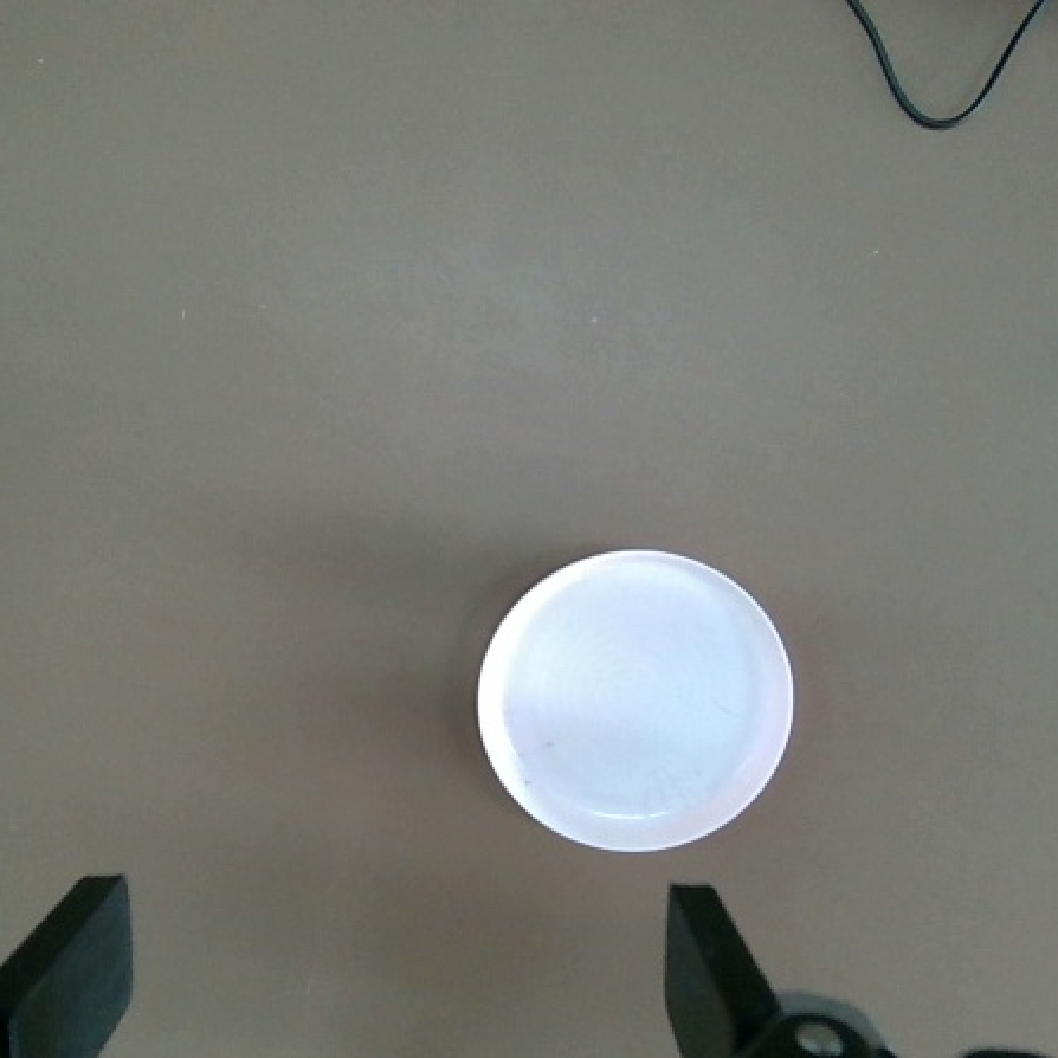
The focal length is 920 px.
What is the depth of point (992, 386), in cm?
51.9
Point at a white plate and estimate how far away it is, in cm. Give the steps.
Pixel: (637, 675)
Edge pixels: (479, 701), (791, 701)
Size in the image = 791 - 479 = 312 px
Real size ≈ 18.5 cm
Depth = focal length * real size / size in the image = 920 * 18.5 / 312 = 54.6 cm
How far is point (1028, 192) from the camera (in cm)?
50.1
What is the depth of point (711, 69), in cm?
50.1
